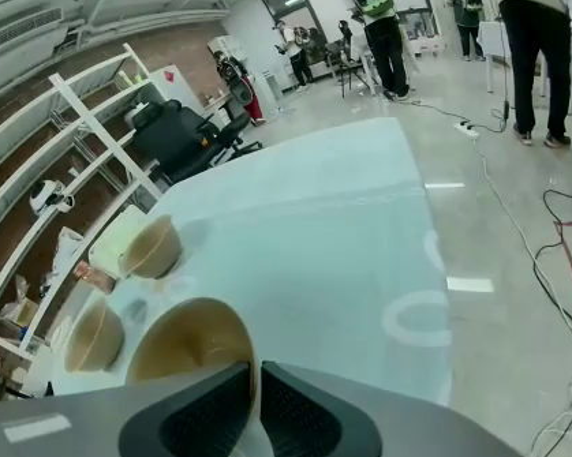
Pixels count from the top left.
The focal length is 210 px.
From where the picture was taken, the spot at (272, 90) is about 4.64 m away.
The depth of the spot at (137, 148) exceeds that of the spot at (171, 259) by 2.00 m.
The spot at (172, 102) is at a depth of 2.01 m.
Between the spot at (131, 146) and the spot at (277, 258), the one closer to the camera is the spot at (277, 258).
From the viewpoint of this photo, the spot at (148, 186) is 1.91 m away.
